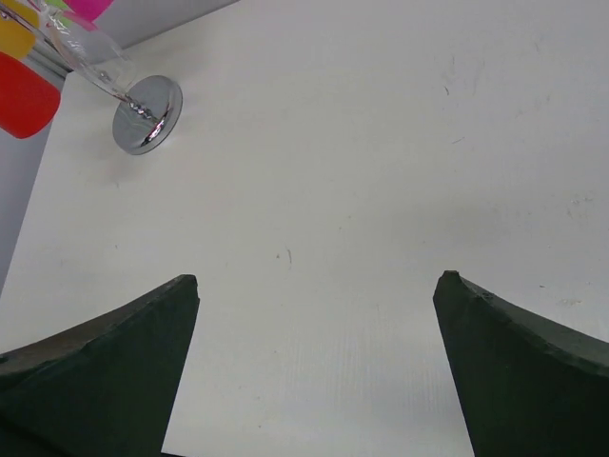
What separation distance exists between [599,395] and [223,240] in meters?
0.520

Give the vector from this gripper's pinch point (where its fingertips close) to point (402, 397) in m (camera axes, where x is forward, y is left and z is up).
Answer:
(0.238, -0.089, -0.142)

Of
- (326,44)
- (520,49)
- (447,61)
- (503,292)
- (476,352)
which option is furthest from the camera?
(326,44)

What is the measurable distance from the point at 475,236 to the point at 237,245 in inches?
11.58

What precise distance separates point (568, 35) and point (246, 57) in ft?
1.462

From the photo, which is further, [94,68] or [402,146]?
[94,68]

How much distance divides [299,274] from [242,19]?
0.471m

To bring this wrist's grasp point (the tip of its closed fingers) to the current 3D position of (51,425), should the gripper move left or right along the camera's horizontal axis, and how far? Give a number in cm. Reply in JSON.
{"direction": "left", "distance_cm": 4.7}

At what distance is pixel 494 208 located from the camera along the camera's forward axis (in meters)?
0.404

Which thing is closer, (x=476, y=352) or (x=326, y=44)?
(x=476, y=352)

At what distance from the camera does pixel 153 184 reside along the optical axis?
2.181ft

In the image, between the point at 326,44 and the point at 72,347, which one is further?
the point at 326,44

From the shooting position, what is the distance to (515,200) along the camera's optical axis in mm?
397

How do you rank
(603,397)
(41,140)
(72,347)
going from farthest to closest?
1. (41,140)
2. (72,347)
3. (603,397)

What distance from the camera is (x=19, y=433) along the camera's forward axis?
0.063 m

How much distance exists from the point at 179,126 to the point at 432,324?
0.510m

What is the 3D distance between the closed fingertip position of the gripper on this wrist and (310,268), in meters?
0.333

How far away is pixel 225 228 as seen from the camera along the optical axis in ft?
1.843

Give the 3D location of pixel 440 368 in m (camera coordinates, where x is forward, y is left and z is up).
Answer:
(0.379, -0.128, -0.132)

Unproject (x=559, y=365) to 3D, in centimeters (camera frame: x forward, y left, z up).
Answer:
(7.1, -4.6, -2.5)

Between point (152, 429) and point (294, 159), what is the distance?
459 millimetres

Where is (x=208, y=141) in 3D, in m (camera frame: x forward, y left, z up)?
(0.636, 0.146, 0.133)

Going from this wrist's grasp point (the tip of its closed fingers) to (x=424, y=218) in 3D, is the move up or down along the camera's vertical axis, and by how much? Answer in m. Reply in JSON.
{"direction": "up", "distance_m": 0.030}

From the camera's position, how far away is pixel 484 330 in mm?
104

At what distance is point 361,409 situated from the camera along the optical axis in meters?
0.401

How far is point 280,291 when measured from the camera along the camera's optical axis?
1.604 feet

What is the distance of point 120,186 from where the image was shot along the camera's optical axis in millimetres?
704
